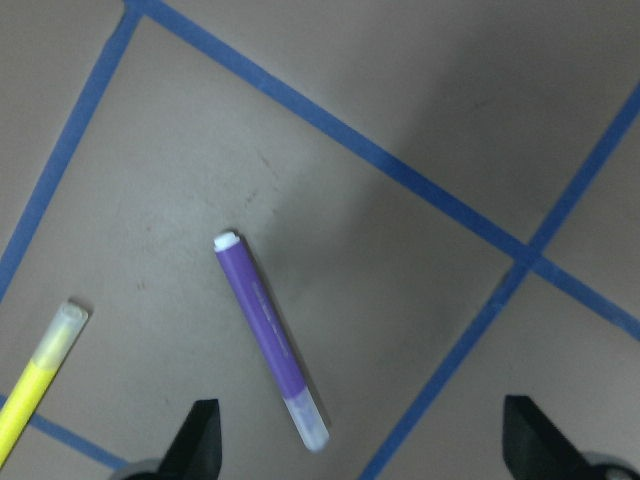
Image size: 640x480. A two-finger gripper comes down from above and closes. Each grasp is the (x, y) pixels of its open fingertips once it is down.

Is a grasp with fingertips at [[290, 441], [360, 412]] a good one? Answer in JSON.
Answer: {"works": false, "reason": "slips"}

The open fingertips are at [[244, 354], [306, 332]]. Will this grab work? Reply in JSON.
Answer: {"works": true}

